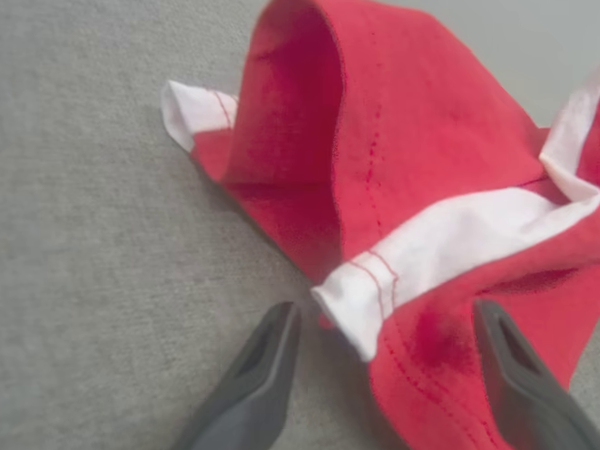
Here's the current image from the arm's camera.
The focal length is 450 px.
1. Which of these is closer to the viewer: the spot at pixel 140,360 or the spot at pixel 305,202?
Should be the spot at pixel 140,360.
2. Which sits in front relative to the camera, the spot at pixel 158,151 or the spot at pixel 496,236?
The spot at pixel 496,236 is the nearer one.
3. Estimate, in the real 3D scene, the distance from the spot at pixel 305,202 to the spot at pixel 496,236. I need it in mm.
Straight line: 55 mm.
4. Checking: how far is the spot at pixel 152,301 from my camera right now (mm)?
115 mm from the camera.
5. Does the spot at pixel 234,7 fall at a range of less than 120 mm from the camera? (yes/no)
No
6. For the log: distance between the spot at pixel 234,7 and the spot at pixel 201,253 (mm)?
Best guess: 135 mm.
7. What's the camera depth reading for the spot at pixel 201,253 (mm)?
129 mm or so.
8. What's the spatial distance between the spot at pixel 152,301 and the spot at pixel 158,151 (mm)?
The distance is about 51 mm.
